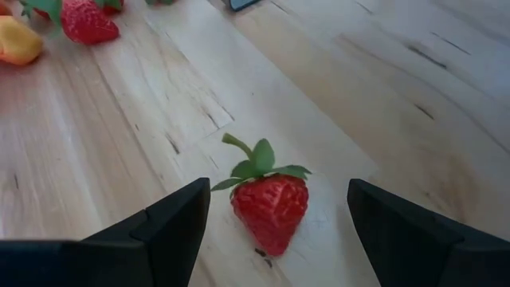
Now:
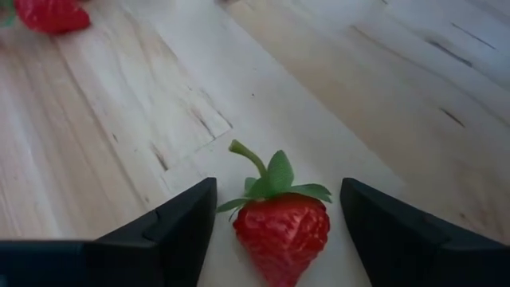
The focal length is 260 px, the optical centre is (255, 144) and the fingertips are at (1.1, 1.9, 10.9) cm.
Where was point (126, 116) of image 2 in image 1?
[146, 110]
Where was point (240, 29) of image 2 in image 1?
[244, 40]
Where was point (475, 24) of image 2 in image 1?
[451, 33]
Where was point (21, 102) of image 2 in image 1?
[63, 99]
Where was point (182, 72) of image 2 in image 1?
[193, 74]
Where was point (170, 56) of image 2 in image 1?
[184, 61]
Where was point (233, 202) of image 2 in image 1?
[230, 179]
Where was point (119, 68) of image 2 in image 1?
[141, 71]
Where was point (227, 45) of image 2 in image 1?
[233, 52]
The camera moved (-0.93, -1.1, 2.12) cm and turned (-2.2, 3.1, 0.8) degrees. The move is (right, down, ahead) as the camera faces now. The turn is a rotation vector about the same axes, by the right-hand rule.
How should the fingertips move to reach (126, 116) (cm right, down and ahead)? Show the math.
Same point in image 1: (146, 110)
Lens distortion: small
Without the rotation = (146, 110) rotated by (2.2, -3.1, -0.8) degrees = (128, 100)
Disparity in y = 100 - 116 = -16 px
Pixels from centre = 100 - 144 = -44 px
Depth = (focal length · move down - pixels from centre · move ahead) / disparity = (260 · (-1.1) - (-44) · 2.12) / (-16) = (-286 - (-93.28)) / (-16) = -192.72 / (-16) = 12.0 cm
Right of the camera = (x - centre x) · depth / focal length = (126 - 255) · 12.0 / 260 = -6.0 cm
Down from the camera = (y - centre y) · depth / focal length = (116 - 144) · 12.0 / 260 = -1.3 cm
From the fingertips = (right, down, depth) - fingertips = (-6.0, -1.3, 12.0) - (1.1, 1.9, 10.9) = (-7.1, -3.2, 1.1) cm
Between the fingers? no
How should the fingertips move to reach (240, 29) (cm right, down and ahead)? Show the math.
Same point in image 1: (244, 40)
Lens distortion: small
Without the rotation = (244, 40) rotated by (2.2, -3.1, -0.8) degrees = (228, 28)
Disparity in x = 228 - 240 = -12 px
Pixels from centre = 228 - 255 = -27 px
Depth = (focal length · move right - pixels from centre · move ahead) / disparity = (260 · (-0.93) - (-27) · 2.12) / (-12) = (-241.8 - (-57.24)) / (-12) = -184.56 / (-12) = 15.4 cm
Right of the camera = (x - centre x) · depth / focal length = (240 - 255) · 15.4 / 260 = -0.9 cm
Down from the camera = (y - centre y) · depth / focal length = (29 - 144) · 15.4 / 260 = -6.8 cm
From the fingertips = (right, down, depth) - fingertips = (-0.9, -6.8, 15.4) - (1.1, 1.9, 10.9) = (-2.0, -8.7, 4.5) cm
Between the fingers? no
